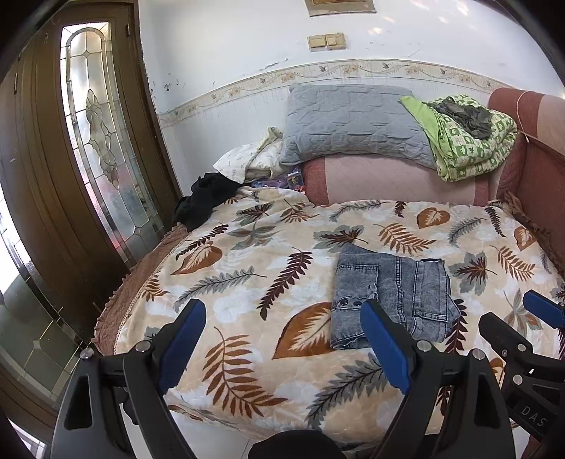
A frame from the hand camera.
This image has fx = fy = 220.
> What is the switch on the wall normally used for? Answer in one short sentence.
It is normally used to turn lights on and off.
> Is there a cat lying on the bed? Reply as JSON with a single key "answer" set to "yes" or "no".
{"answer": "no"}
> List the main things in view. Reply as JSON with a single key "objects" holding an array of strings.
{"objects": ["bed", "leaf-patterned bed cover", "folded denim garment", "grey pillow", "green patterned cloth", "black cloth", "white cloth", "light switch", "door with patterned glass", "robot grippers"]}
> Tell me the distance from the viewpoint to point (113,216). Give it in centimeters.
about 85.7 cm
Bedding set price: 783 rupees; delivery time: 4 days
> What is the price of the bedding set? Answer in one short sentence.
The bedding set costs 783 rupees.
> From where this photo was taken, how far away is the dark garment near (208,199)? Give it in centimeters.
about 84.4 cm
